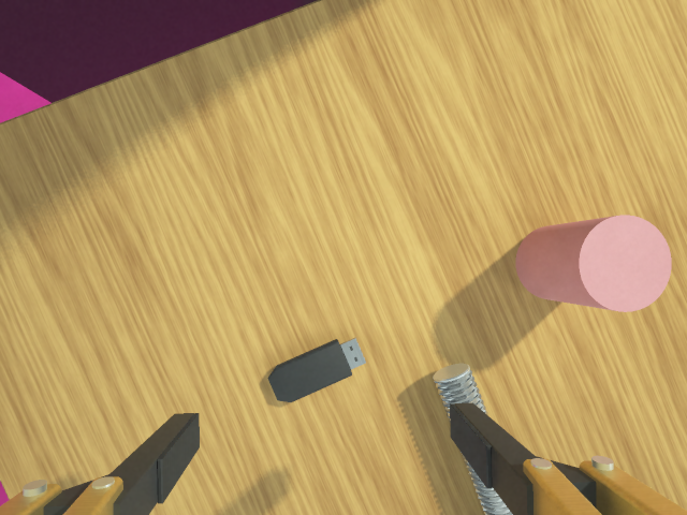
Q1. At what distance from the camera does the plug seen at (316, 369) appear in mm? Reply in plain English.
A1. About 224 millimeters from the camera.

Q2. Give me the range from the camera to the cylinder seen at (597, 263). Use mm. Reply in plain English.
A2. Depth: 183 millimeters.

Q3. What's the length of the vector from pixel (43, 170) to pixel (96, 141) in mm? Reply in plain English.
A3. Roughly 30 millimeters in a straight line.

Q4. Can you tell how far pixel (257, 186) is from the camera in mm? Reply in plain English.
A4. I'd estimate 230 millimeters.

